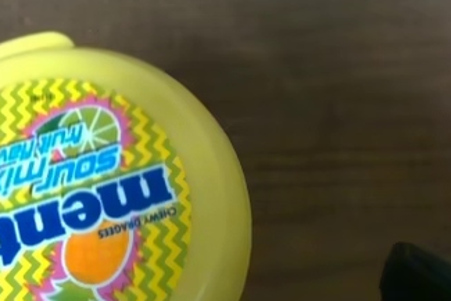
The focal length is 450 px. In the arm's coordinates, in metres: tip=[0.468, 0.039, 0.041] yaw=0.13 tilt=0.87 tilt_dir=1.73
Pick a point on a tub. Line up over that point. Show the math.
Tub: at (63, 228)
Where the gripper would land: (160, 279)
Gap right in the image ≈ -0.011 m
Gap up in the image ≈ 0.003 m
Image right, in the arm's axes = (cos(yaw), sin(yaw)) = (cos(0.13), sin(0.13)) = (0.992, 0.130)
Image up, in the arm's axes = (-sin(yaw), cos(yaw)) = (-0.130, 0.992)
Move = gap right × image right + gap up × image up = -0.011 × (0.992, 0.130) + 0.003 × (-0.130, 0.992) = (-0.011, 0.002) m
New position = tip + move = (0.468, 0.039) + (-0.011, 0.002) = (0.457, 0.041) m
Distance to move = √((-0.011)² + 0.002²) = 0.011 m
Already lined up (within 0.02 m)? 0.011 < 0.02, so yes
